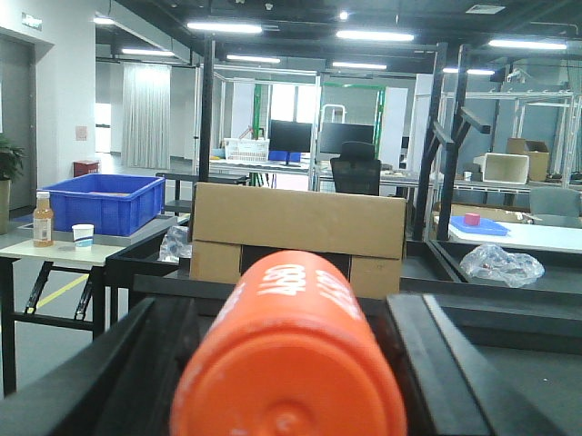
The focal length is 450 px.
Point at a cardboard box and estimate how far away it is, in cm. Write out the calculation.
Pixel: (300, 222)
Endpoints: (192, 233), (403, 249)
Size in the image = sqrt((403 - 192)**2 + (249 - 233)**2) = 212 px
Actual size ~ 44.8 cm
Depth = focal length * actual size / size in the image = 450 * 44.8 / 212 = 95.1 cm
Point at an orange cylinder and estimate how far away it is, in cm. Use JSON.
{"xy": [291, 362], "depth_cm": 7.8}
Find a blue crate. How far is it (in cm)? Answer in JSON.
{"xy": [100, 202], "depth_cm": 151.4}
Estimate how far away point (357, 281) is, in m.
0.966
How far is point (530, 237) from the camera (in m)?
2.103
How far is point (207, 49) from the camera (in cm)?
161.9
